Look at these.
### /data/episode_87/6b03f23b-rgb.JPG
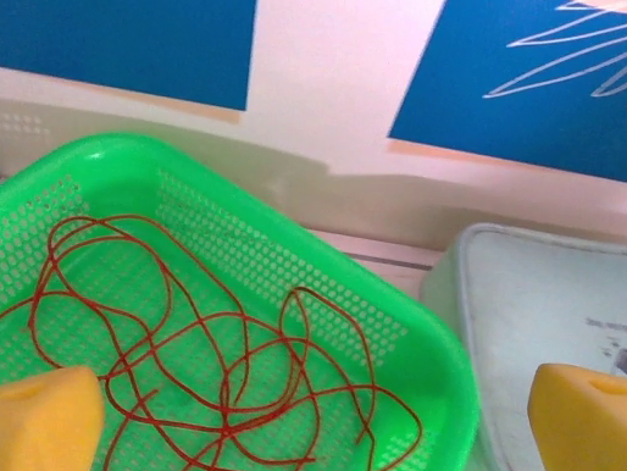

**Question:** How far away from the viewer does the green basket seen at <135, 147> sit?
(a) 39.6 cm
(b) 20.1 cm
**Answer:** a

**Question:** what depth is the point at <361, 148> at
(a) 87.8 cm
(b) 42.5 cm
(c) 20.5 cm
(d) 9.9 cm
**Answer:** b

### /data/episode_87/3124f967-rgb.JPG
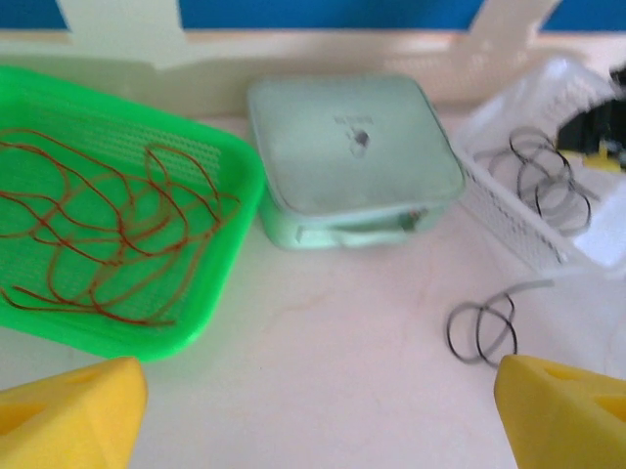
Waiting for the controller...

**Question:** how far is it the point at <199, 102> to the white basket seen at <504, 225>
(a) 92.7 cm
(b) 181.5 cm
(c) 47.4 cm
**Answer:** c

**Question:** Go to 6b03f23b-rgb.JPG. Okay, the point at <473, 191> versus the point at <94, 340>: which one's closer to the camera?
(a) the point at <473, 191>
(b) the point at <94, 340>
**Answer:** b

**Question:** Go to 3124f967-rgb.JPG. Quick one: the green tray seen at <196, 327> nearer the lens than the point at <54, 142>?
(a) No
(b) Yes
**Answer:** b

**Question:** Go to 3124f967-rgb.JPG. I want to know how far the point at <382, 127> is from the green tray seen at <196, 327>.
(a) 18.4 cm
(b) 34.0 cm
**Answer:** b

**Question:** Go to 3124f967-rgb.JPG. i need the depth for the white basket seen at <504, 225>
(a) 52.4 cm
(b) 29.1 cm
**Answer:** a

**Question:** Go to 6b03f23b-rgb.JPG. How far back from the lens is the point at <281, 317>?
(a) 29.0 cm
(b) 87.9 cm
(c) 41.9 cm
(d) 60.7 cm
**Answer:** c

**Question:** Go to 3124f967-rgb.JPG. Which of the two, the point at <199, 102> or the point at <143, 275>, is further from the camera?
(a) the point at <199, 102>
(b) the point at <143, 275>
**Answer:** a

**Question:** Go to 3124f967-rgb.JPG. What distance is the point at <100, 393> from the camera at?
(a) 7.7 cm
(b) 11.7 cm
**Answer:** a

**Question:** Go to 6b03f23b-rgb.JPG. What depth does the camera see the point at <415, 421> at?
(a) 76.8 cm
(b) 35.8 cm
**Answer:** b

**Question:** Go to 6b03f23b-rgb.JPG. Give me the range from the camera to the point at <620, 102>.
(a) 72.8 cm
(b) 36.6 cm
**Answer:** b

